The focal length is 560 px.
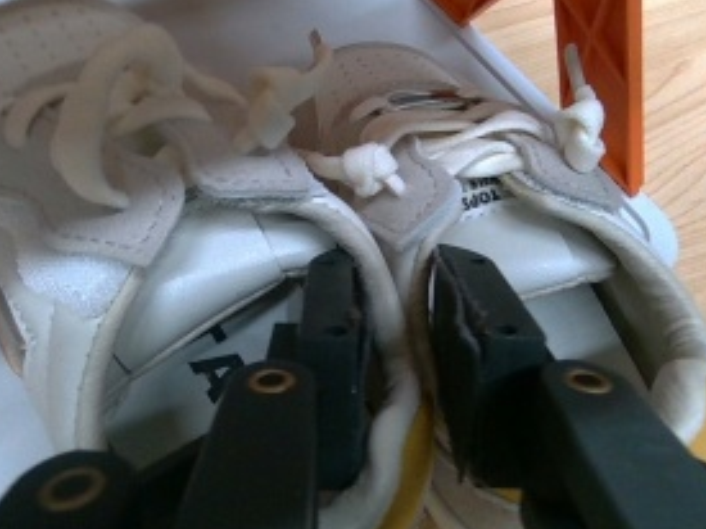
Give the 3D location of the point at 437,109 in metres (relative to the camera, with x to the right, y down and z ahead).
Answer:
(0.019, -0.035, 0.127)

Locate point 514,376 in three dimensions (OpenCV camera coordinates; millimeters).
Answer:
(22, 15, 76)

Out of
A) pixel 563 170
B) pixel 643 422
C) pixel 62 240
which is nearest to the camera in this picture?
pixel 643 422

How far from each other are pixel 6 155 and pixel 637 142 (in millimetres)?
188

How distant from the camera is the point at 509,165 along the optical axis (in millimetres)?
119

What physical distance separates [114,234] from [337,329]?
3.8 centimetres

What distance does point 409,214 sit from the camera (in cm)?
10.5

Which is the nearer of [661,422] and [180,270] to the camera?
[661,422]

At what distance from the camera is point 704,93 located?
0.256m

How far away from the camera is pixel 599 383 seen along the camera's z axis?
0.231 feet

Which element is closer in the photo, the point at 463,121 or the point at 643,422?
the point at 643,422

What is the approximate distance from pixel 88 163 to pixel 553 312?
103 millimetres

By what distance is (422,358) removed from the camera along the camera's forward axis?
97 mm

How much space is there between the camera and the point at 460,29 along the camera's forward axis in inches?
9.96

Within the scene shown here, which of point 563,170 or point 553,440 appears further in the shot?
point 563,170

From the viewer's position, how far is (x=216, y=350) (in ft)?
0.348

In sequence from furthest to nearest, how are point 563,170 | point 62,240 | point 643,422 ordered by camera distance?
point 563,170 > point 62,240 > point 643,422

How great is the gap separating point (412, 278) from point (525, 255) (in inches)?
1.12

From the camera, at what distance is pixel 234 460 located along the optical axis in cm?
5.8

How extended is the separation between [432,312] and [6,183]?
0.248ft

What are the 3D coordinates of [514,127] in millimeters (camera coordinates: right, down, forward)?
(35, -30, 122)

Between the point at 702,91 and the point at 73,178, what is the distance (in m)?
0.273

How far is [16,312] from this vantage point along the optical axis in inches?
3.31
